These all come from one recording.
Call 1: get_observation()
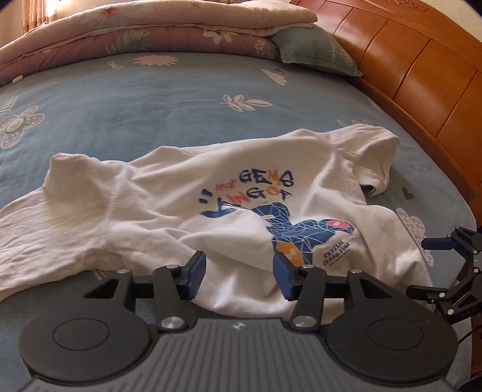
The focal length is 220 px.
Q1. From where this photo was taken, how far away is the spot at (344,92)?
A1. 750 millimeters

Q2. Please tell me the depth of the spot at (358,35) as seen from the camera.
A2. 788 millimeters

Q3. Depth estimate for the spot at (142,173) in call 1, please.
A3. 262 millimeters

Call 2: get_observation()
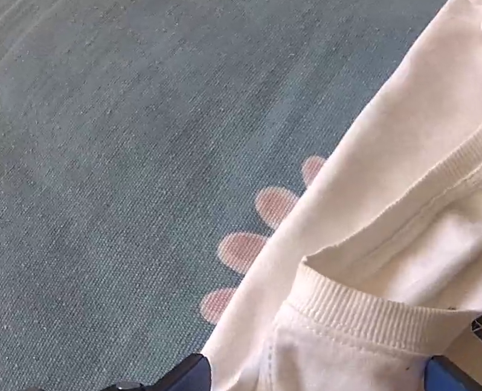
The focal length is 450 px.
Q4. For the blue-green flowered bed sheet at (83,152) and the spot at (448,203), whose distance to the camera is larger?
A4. the blue-green flowered bed sheet at (83,152)

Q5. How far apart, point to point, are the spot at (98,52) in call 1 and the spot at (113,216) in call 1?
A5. 770 millimeters

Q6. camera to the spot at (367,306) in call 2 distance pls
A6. 128 millimeters

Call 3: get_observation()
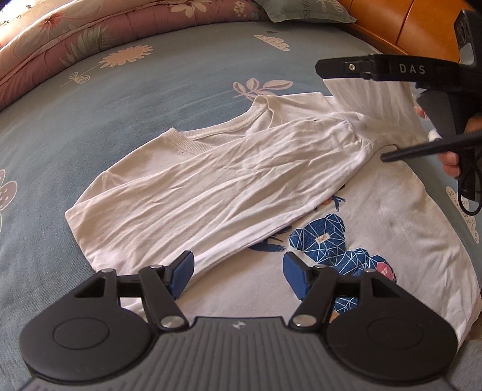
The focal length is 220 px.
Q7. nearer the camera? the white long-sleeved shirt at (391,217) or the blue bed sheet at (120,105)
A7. the white long-sleeved shirt

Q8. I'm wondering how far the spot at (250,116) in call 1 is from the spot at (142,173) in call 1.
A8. 266 millimeters

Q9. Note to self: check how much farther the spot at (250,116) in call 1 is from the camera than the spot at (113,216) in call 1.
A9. 231 millimeters

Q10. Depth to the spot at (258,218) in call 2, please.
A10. 201 millimeters

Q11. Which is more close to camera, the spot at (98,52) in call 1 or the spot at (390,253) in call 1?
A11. the spot at (390,253) in call 1

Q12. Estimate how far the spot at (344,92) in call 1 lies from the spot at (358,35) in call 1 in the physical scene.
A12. 461 millimeters

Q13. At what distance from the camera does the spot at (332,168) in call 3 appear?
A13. 259 millimeters

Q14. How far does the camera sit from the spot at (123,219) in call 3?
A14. 211 millimeters

